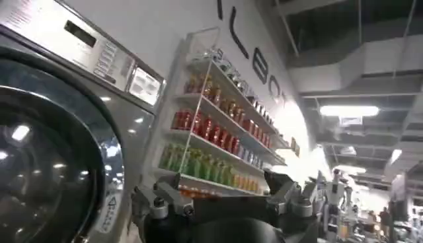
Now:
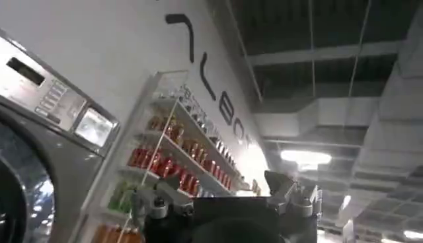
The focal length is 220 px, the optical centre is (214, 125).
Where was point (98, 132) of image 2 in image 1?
[148, 91]
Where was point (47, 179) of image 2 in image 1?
[114, 136]
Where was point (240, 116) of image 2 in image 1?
[275, 73]
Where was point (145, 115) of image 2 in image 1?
[181, 78]
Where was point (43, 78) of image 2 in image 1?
[95, 39]
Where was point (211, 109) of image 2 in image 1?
[244, 68]
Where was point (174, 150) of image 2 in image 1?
[213, 111]
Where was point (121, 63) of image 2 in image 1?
[152, 28]
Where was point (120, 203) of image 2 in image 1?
[169, 163]
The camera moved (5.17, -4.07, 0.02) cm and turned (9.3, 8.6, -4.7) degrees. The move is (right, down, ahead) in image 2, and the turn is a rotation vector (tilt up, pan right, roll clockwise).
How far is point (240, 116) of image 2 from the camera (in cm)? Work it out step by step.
Match in image 1: (275, 73)
Lens distortion: small
Corrected for the turn = (275, 73) rotated by (-9.3, -8.6, 4.7) degrees = (242, 114)
Parallax in x = 242 - 240 = 2 px, too small to triangulate
Depth ≈ 497.6 cm
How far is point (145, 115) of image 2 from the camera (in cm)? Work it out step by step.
Match in image 1: (181, 78)
Lens distortion: small
Corrected for the turn = (181, 78) rotated by (-9.3, -8.6, 4.7) degrees = (150, 110)
Parallax in x = 150 - 145 = 5 px, too small to triangulate
Depth ≈ 201.5 cm
